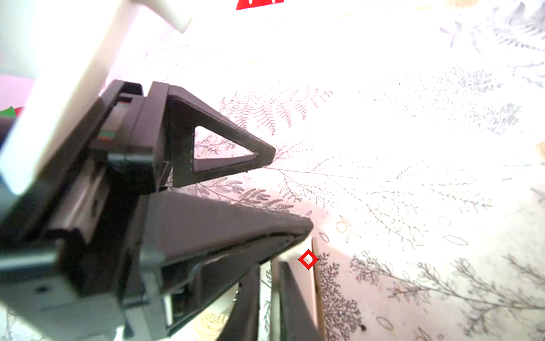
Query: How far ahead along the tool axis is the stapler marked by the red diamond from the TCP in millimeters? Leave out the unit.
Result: 10
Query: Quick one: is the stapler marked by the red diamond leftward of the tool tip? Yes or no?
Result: No.
